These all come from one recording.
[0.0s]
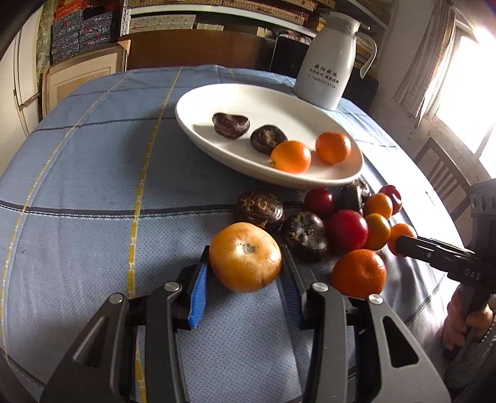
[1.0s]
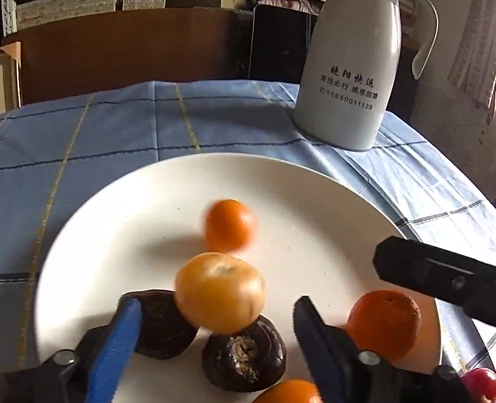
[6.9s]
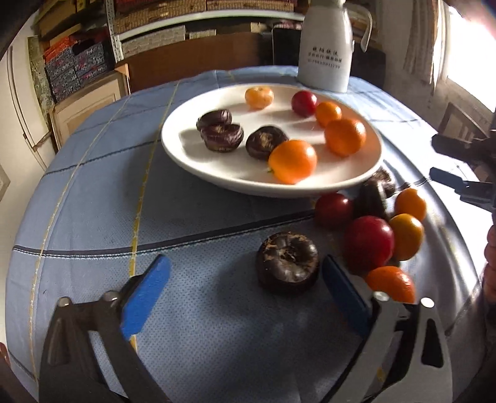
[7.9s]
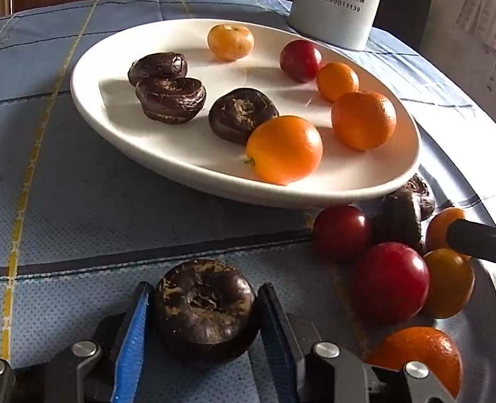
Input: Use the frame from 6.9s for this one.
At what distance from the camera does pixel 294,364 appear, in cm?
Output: 8.1 cm
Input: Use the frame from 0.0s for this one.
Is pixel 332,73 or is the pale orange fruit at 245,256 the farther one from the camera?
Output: pixel 332,73
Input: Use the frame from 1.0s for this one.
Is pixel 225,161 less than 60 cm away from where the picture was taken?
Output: yes
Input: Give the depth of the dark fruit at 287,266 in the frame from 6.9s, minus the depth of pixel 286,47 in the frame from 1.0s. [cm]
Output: -90.3 cm
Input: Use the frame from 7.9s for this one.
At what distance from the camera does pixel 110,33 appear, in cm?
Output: 31.7 cm
